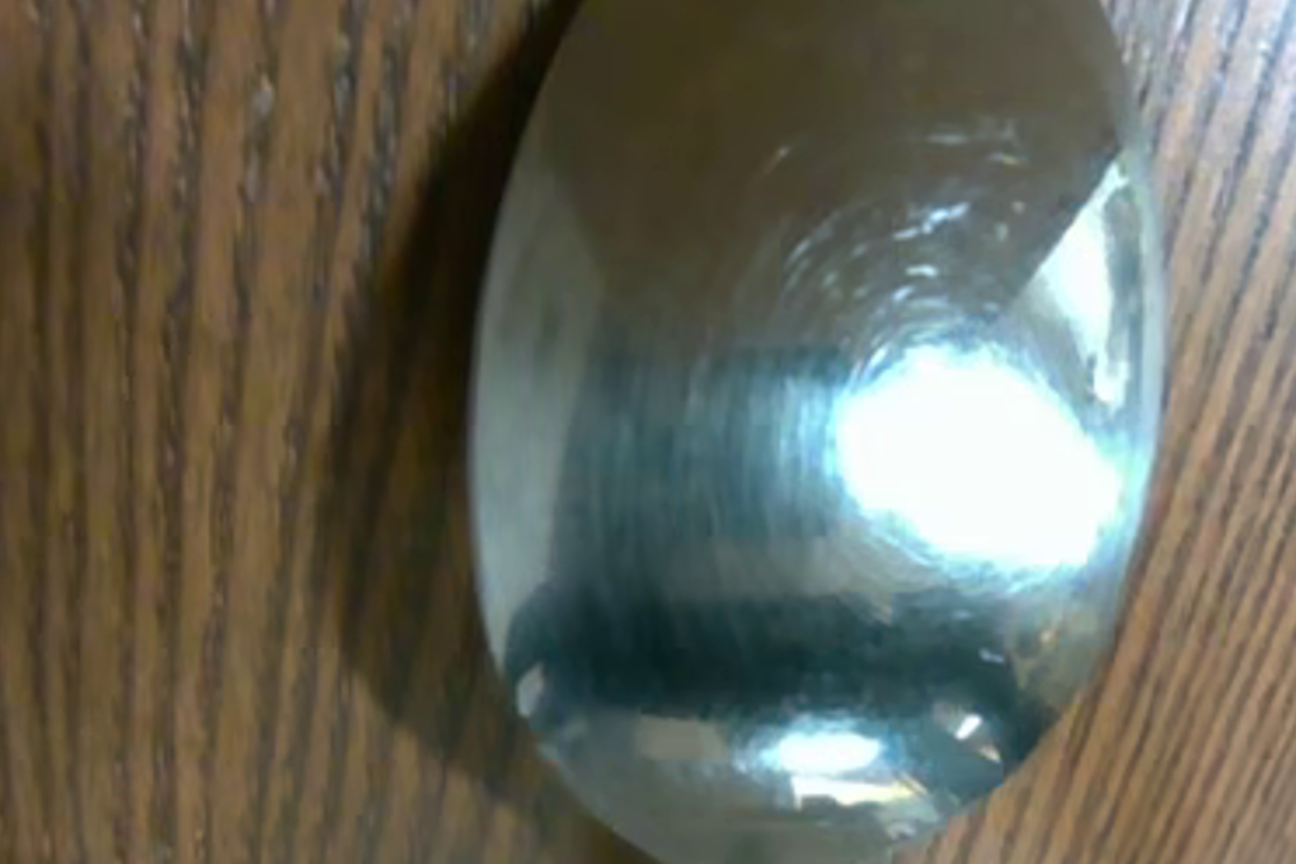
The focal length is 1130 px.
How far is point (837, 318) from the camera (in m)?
0.066
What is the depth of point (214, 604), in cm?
8.3
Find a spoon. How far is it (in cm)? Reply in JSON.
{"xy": [820, 332], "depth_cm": 6.7}
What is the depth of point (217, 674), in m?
0.085
